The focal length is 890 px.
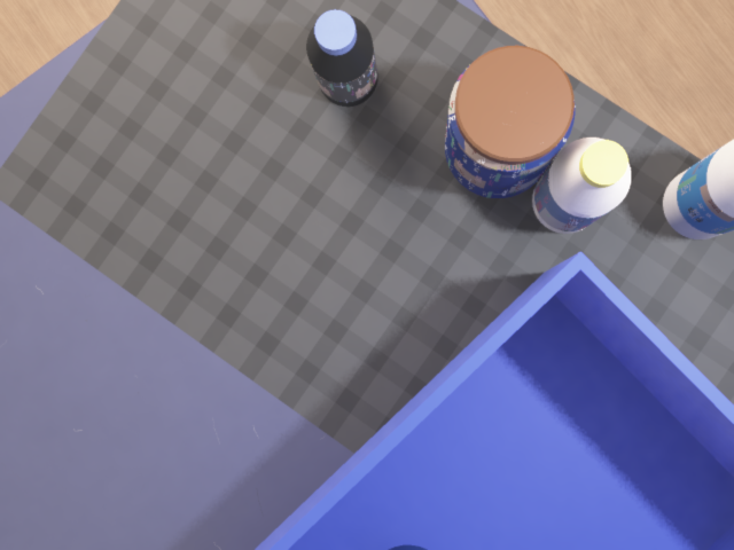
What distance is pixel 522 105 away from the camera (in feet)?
2.02

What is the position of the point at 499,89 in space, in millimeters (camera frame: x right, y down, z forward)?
(92, -129, 618)

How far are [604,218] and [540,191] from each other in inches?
3.23

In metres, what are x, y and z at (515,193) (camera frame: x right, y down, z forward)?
(0.123, -0.068, 0.736)

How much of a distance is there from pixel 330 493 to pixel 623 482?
0.919ft

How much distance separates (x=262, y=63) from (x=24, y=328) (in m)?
0.31

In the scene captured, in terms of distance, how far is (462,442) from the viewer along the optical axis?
29.20 inches

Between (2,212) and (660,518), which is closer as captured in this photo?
(660,518)

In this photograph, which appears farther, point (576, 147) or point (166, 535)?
point (166, 535)

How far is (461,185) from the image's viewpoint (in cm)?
76.1

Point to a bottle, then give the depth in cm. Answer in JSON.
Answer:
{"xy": [343, 59], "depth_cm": 67.3}

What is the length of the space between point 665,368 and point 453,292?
0.20 meters

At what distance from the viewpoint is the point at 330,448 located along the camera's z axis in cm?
75.1

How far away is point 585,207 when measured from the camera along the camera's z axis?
2.082 feet

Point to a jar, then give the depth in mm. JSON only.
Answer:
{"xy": [507, 120], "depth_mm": 616}

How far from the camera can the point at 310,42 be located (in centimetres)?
68.6

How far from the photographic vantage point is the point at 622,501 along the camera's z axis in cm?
73.0

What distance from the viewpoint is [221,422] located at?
2.488 ft

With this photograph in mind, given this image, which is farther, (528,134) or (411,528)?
(411,528)
